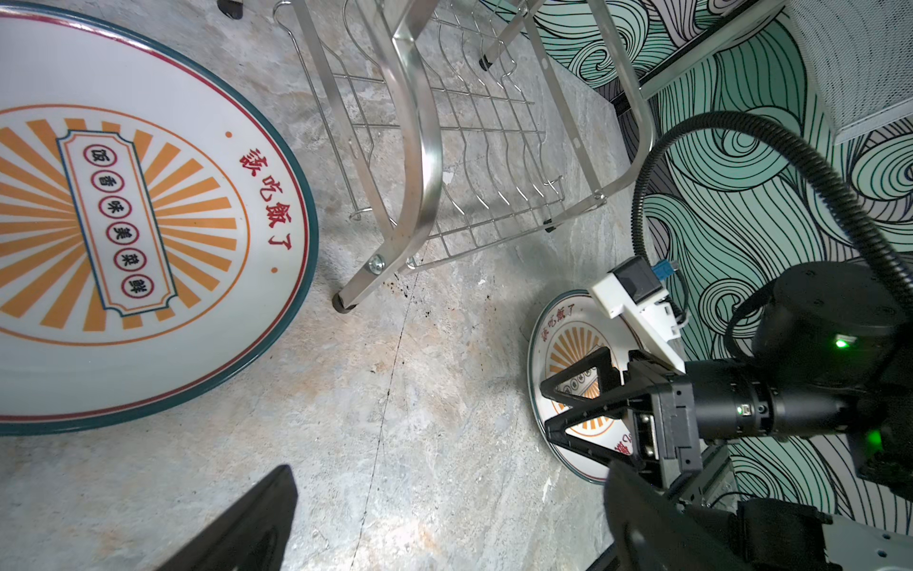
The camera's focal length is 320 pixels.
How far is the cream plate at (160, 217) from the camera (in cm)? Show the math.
Real size ≈ 19.5 cm
Edge pixels: (158, 44), (158, 410)
Apparent size = 410 − 44 = 366 px
Distance = focal length × real size / apparent size = 320 × 19.5 / 366 = 17.0 cm
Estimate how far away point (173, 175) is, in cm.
19.1
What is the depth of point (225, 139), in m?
0.209
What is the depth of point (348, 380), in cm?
22.9
